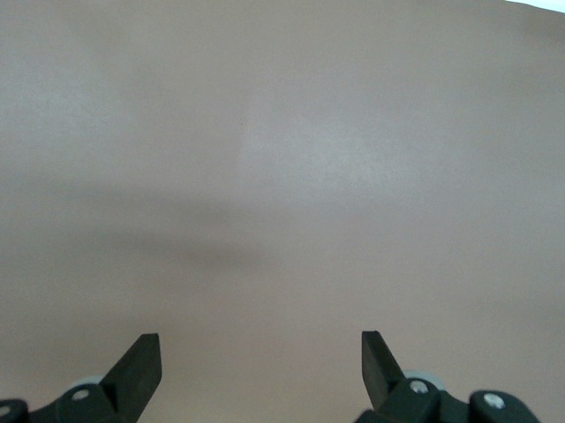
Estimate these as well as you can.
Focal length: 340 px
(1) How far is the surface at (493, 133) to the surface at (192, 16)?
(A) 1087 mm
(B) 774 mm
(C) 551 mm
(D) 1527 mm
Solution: (C)
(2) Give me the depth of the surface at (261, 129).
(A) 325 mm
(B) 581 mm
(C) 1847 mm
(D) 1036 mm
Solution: (B)
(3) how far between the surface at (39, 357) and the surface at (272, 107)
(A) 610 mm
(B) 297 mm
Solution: (A)
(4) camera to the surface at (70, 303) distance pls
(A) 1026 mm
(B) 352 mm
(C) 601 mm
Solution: (C)
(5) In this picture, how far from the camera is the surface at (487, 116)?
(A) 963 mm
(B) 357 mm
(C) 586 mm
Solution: (C)
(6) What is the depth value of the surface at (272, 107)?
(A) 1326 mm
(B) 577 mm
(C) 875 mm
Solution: (B)
